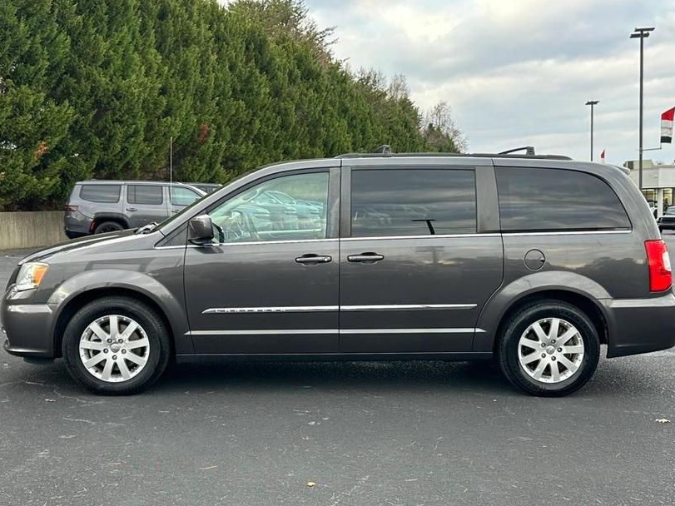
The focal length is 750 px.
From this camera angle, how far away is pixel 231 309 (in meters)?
5.54

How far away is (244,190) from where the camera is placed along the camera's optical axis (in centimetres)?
574

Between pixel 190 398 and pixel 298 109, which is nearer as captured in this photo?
pixel 190 398

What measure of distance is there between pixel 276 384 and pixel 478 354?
1613 mm

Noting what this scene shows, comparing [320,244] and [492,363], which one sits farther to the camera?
[492,363]

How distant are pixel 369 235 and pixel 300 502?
7.85 feet

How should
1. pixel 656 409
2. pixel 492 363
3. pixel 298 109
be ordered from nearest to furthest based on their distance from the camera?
pixel 656 409 < pixel 492 363 < pixel 298 109

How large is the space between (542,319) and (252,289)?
2170 millimetres

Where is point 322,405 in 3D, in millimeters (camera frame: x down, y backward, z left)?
(1097, -5381, 108)

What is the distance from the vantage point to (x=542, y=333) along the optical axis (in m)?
5.60

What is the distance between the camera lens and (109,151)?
22308 mm

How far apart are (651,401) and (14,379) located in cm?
499

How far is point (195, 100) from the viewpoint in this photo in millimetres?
27569

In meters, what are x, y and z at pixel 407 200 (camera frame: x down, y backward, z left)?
(-0.40, -5.67, -0.53)

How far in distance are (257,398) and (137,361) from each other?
3.04ft

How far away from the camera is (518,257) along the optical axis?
5566 mm

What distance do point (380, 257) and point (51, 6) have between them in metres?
18.9

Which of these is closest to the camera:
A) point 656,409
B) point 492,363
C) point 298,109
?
point 656,409

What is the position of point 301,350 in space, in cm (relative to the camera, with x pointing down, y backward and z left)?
(73, -560, 27)

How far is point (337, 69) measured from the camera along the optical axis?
4591 centimetres

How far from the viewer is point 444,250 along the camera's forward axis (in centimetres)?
555

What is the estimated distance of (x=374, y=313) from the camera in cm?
555

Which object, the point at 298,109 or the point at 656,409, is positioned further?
the point at 298,109
